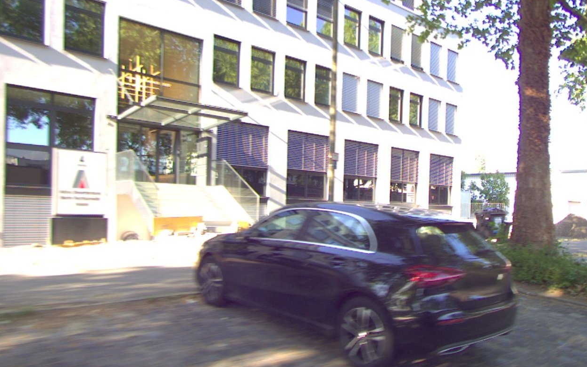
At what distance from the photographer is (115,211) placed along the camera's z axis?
1740 centimetres

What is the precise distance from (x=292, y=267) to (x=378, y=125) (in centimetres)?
2143

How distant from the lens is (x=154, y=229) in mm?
13435

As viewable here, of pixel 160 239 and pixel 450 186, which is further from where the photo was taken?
pixel 450 186

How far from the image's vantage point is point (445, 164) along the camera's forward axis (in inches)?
1148

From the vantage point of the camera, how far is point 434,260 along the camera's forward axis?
381cm

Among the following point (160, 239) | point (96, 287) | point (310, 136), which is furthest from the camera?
point (310, 136)

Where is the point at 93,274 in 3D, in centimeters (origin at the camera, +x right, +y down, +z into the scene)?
(-307, 136, 731)

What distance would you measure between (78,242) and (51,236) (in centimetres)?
66

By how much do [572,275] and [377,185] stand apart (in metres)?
18.0

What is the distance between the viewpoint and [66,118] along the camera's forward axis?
21.0 meters

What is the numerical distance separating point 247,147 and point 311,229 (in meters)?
15.8

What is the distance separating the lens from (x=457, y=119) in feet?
98.3

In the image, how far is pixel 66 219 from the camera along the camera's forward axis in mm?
12058

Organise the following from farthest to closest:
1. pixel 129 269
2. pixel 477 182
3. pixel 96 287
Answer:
pixel 477 182
pixel 129 269
pixel 96 287

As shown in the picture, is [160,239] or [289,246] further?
[160,239]

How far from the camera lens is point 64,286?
641cm

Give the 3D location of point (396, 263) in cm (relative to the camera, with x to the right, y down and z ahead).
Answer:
(88, 66, 390)

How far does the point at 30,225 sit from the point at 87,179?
14.8 ft

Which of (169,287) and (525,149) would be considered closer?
(169,287)

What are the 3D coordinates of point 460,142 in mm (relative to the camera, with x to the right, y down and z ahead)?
(10836, -2570, 30039)

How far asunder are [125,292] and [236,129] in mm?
14468

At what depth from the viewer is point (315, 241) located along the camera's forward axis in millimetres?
4641
